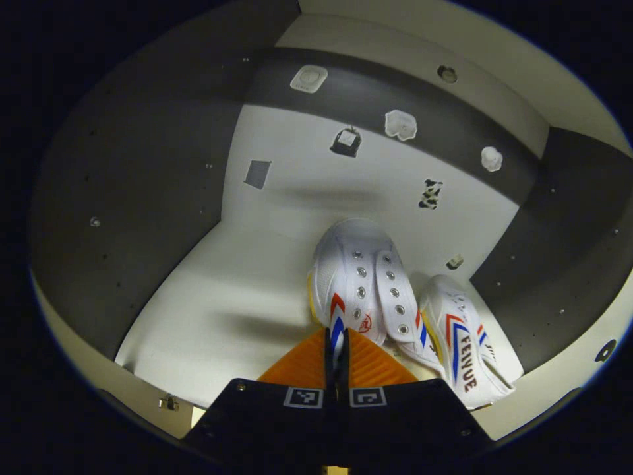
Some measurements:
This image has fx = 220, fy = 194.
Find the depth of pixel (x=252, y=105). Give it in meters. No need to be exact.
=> 0.21 meters
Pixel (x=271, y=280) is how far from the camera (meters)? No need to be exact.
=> 0.22 meters
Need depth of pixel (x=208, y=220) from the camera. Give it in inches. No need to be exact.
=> 10 inches
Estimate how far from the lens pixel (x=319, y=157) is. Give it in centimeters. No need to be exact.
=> 25 centimeters
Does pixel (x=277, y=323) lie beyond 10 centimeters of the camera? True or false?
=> True
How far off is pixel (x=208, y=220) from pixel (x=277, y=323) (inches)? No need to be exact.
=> 7 inches
